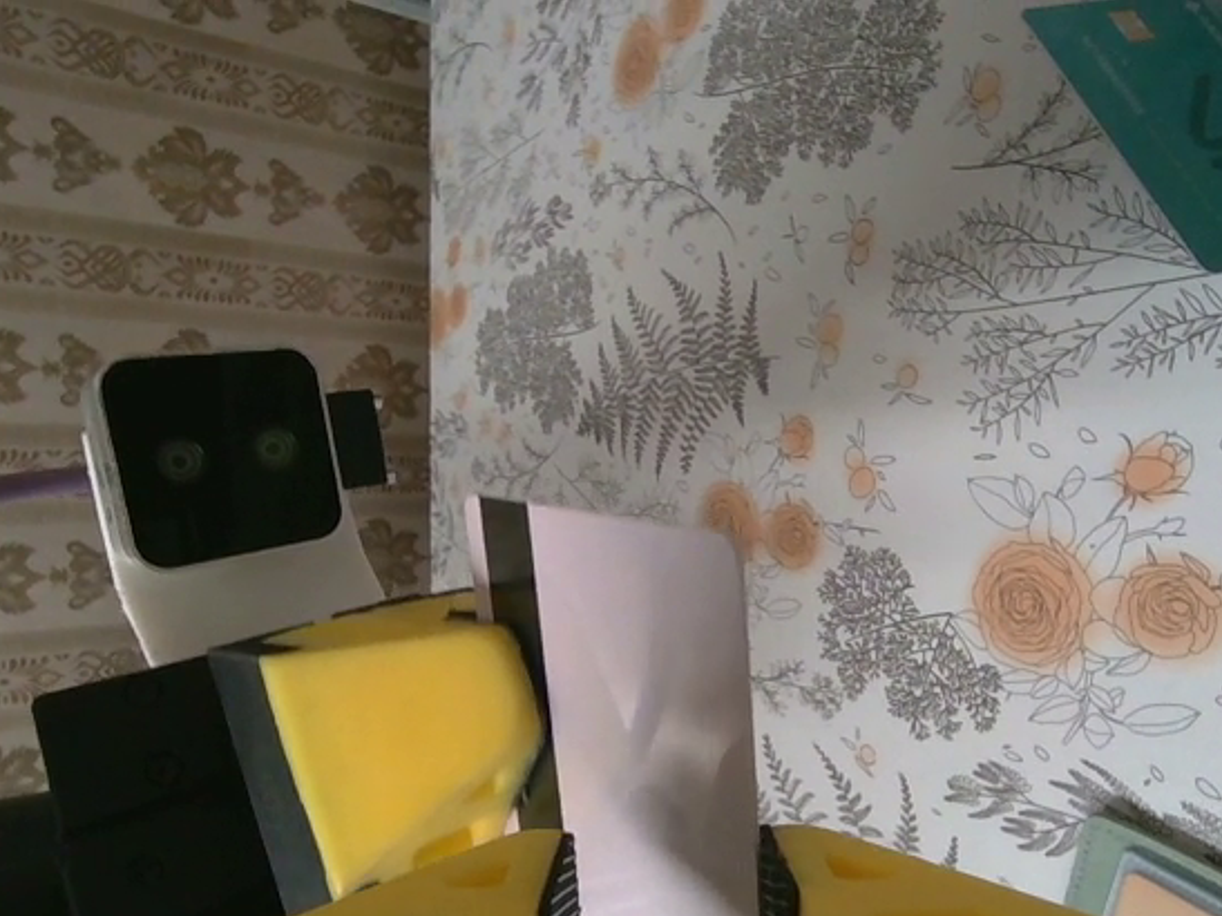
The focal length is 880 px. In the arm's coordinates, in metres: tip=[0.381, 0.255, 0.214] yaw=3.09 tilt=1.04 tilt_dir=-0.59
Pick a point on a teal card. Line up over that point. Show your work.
Teal card: pixel (1209, 110)
Where the gripper would land: (717, 852)
Error right in the picture ~ -0.014 m (measured in the arm's xy plane; from this camera angle, the point appears right of the landing spot)
Error up in the picture ~ 0.135 m
Picture right, in the arm's axes = (cos(yaw), sin(yaw)) = (cos(3.09), sin(3.09)) = (-0.999, 0.052)
Picture up, in the arm's axes = (-sin(yaw), cos(yaw)) = (-0.052, -0.999)
Move = error right * picture right + error up * picture up = -0.014 * (-0.999, 0.052) + 0.135 * (-0.052, -0.999) = (0.007, -0.136) m
Target = tip + move = (0.381, 0.255) + (0.007, -0.136) = (0.388, 0.119) m
Length of the move = sqrt(0.007**2 + (-0.136)**2) = 0.136 m
Lined up before moving (within 0.02 m)? 0.136 >= 0.02, so no
